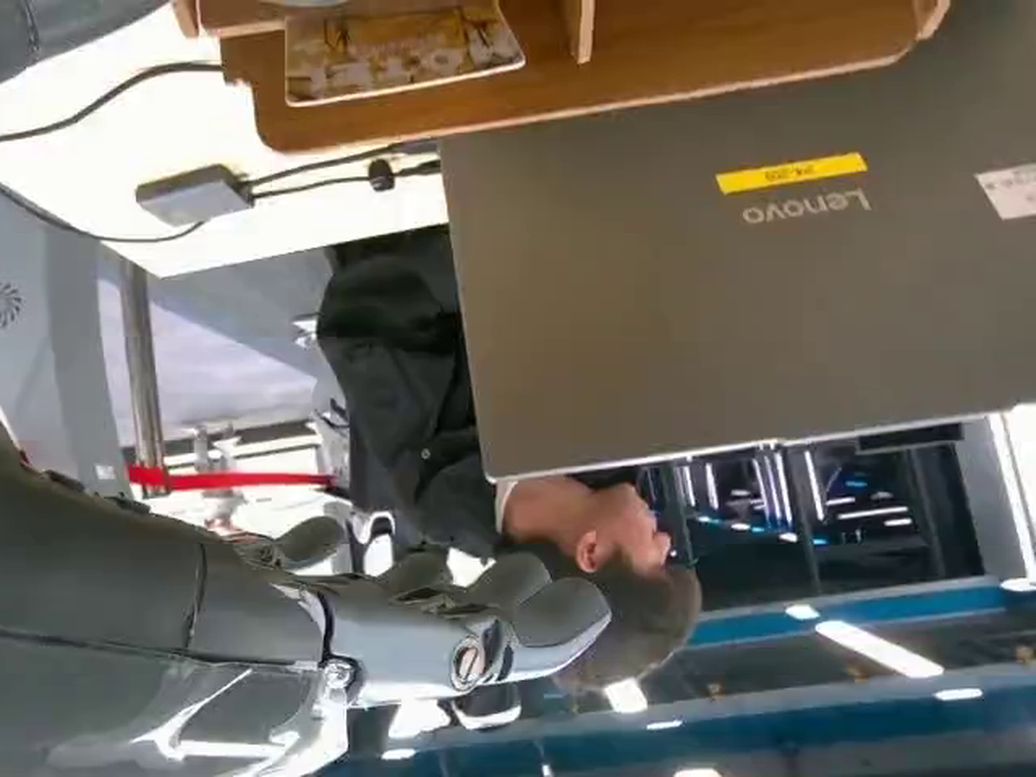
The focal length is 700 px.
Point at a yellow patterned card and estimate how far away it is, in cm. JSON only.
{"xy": [353, 55], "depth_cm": 16.2}
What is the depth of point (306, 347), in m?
4.219
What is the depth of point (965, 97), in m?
0.351
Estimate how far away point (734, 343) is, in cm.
31.6
